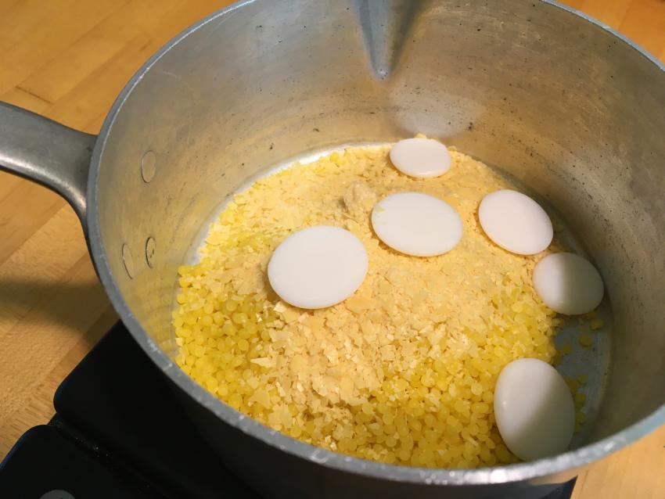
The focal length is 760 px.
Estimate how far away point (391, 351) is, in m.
0.232
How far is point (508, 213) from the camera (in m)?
0.270
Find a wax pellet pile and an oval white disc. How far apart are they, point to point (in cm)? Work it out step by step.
Wax pellet pile: pixel (370, 337), depth ~ 23.4 cm
Oval white disc: pixel (533, 409), depth ~ 22.4 cm
Offset in the image plane ~ 5.2 cm
Depth offset = 23.4 - 22.4 = 1.0 cm
Distance = sqrt(offset in the image plane**2 + depth offset**2) = sqrt(5.2**2 + 1.0**2) = 5.3 cm
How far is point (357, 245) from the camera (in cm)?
25.0
